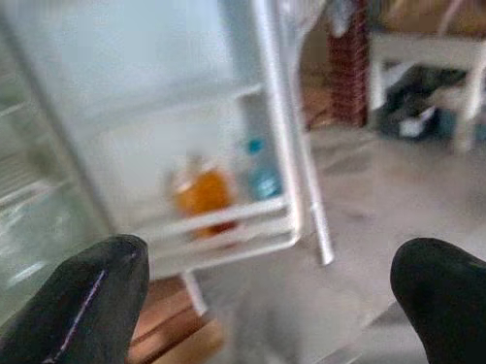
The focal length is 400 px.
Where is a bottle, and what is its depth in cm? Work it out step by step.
Position in the image: (264, 182)
Edges: (252, 140), (268, 198)
Span in the image = sqrt((268 - 252)^2 + (198 - 140)^2) = 60 px
Physical span ≈ 11.7 cm
Depth = focal length * physical span / span in the image = 400 * 11.7 / 60 = 78.0 cm
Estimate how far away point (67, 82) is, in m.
0.672
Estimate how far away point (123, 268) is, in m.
0.082
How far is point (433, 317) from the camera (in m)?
0.085
